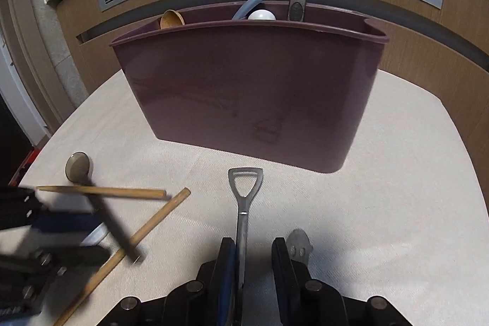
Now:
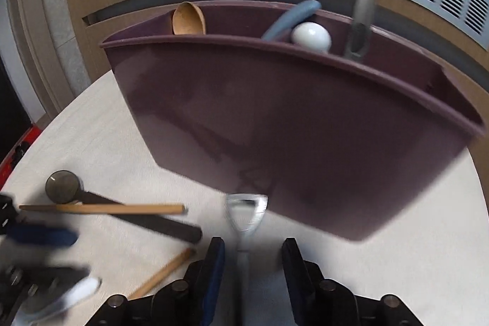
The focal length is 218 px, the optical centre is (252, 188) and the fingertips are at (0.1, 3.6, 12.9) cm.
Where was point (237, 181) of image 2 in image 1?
[224, 138]
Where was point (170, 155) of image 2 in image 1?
[167, 127]
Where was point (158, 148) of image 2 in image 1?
[158, 124]
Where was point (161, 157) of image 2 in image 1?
[160, 131]
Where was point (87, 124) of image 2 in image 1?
[93, 123]
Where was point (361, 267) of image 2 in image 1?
[336, 197]
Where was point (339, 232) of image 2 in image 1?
[312, 166]
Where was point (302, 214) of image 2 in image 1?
[277, 154]
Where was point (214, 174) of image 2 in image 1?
[204, 136]
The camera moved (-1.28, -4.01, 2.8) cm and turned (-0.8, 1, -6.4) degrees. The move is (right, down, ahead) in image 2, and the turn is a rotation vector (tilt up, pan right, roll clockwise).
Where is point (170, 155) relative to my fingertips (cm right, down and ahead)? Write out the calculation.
Same point in image 1: (167, 127)
Lens distortion: too large to triangulate
Depth ≈ 13.7 cm
Right of the camera ≈ -5.5 cm
Down from the camera ≈ -2.3 cm
From the fingertips = (right, down, depth) - fingertips = (-5.5, -2.3, 13.7) - (0.1, 3.6, 12.9) = (-5.6, -5.9, 0.8) cm
Between the fingers? no
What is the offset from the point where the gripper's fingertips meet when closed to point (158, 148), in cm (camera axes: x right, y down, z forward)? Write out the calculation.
Same point in image 1: (158, 124)
Lens distortion: too large to triangulate
Depth ≈ 13.8 cm
Right of the camera ≈ -6.5 cm
Down from the camera ≈ -2.8 cm
From the fingertips = (right, down, depth) - fingertips = (-6.5, -2.8, 13.8) - (0.1, 3.6, 12.9) = (-6.6, -6.4, 0.9) cm
Between the fingers? no
